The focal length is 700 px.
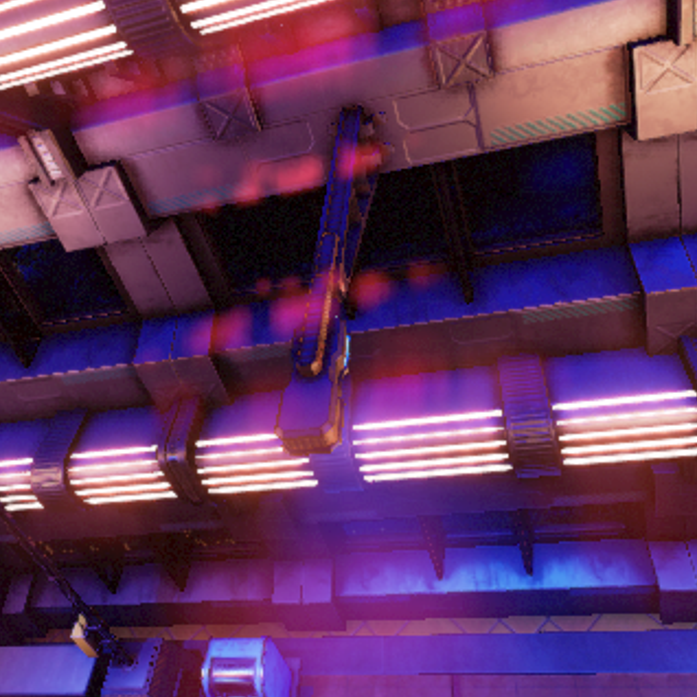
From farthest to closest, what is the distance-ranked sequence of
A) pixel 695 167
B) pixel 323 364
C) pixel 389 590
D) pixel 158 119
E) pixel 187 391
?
pixel 389 590, pixel 187 391, pixel 695 167, pixel 158 119, pixel 323 364

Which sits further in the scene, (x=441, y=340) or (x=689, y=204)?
(x=441, y=340)

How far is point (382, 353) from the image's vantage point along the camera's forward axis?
7.17 metres

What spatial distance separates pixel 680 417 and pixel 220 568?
284 inches

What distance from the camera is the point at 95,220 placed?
20.0 ft

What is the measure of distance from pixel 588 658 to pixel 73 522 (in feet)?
22.5

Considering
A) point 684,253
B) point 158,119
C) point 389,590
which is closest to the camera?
point 158,119

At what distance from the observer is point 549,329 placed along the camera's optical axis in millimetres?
6787

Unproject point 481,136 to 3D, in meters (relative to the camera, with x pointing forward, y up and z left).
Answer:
(5.45, 1.70, -1.04)

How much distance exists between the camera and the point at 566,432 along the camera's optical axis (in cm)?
653

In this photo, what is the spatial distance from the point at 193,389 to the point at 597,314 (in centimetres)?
410

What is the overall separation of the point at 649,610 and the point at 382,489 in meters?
4.08

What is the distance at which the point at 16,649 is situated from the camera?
10982 millimetres

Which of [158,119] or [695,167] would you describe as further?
[695,167]

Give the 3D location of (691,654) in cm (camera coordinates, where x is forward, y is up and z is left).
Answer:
(952, -356, -409)

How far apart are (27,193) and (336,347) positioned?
423 centimetres

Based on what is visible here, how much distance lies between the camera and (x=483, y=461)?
6843 mm

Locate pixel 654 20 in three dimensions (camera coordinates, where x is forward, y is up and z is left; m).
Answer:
(4.73, 2.30, -2.13)

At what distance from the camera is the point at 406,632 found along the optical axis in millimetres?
10557

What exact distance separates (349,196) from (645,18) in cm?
250

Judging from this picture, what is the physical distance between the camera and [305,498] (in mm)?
8939

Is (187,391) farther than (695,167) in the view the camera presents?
Yes

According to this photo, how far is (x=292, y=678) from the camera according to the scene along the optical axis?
10.4m
